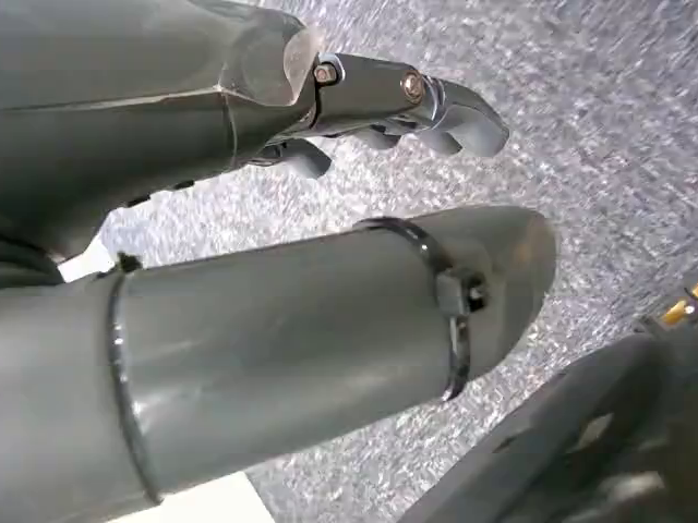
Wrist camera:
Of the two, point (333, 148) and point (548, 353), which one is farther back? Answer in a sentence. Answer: When point (333, 148) and point (548, 353) are compared by camera distance, the farther is point (333, 148).
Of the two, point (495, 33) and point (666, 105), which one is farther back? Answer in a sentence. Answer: When point (495, 33) and point (666, 105) are compared by camera distance, the farther is point (495, 33).
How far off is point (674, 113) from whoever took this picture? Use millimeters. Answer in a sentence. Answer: The distance from the camera to point (674, 113) is 448 mm.
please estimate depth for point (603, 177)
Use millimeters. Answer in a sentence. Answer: The camera's distance to point (603, 177) comes out to 501 mm.
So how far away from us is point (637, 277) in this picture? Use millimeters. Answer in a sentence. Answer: Point (637, 277) is at a depth of 494 mm.
